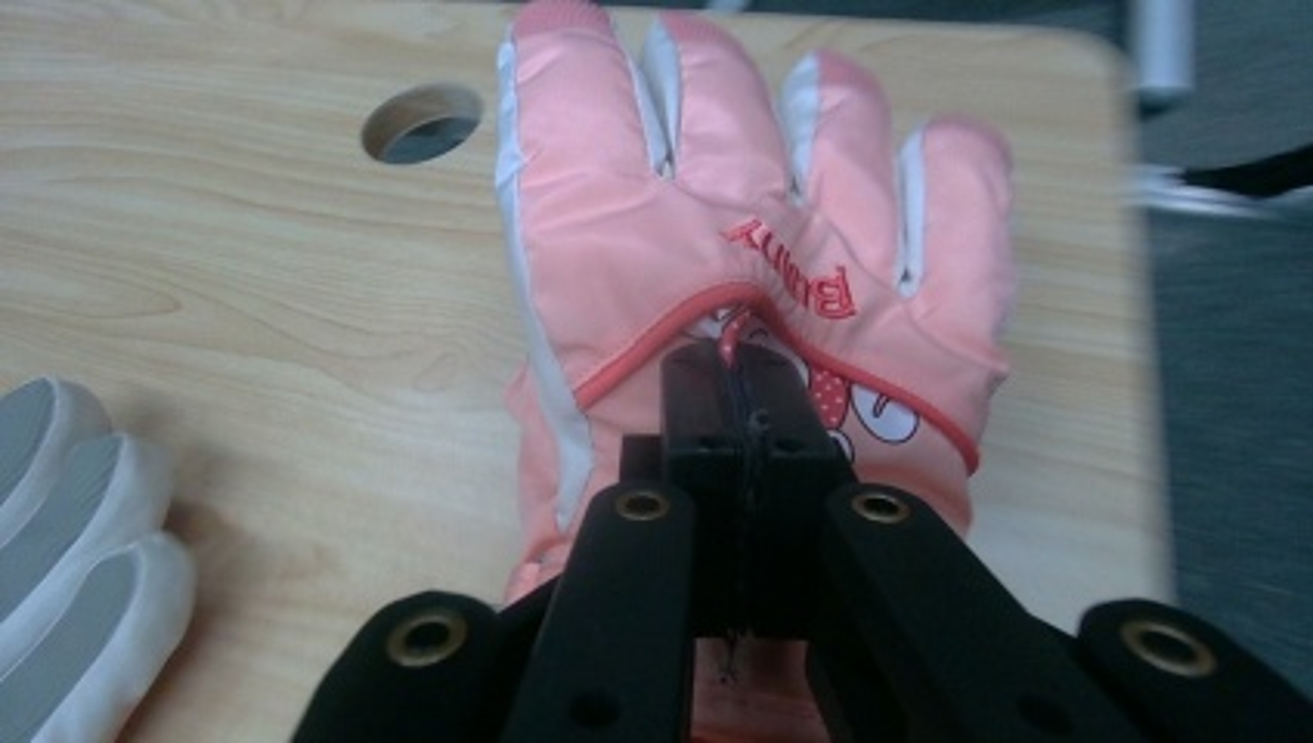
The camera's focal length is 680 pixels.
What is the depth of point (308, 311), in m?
0.219
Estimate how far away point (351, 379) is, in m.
0.201
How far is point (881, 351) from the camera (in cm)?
11.9
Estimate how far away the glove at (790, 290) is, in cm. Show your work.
True span ≈ 9.4 cm
Opposite edges: (522, 299), (1014, 284)
Span in the image = √((1014 - 522)² + (299 - 284)²) = 492 px
Distance = focal length × true span / span in the image = 680 × 9.4 / 492 = 13.0 cm
